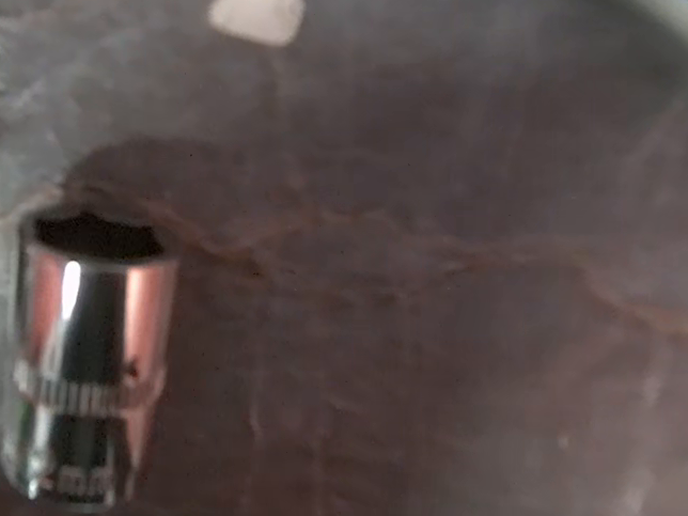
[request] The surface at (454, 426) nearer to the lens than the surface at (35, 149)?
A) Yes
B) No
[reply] B
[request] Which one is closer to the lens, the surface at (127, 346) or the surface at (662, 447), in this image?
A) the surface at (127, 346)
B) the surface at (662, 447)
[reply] A
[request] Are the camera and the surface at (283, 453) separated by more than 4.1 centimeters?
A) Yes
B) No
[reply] A
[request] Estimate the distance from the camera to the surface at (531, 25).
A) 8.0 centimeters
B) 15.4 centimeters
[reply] A
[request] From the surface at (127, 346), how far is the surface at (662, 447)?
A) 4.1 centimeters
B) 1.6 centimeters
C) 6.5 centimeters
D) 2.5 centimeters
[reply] C
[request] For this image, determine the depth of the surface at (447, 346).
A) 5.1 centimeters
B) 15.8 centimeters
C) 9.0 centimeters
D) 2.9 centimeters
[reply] C
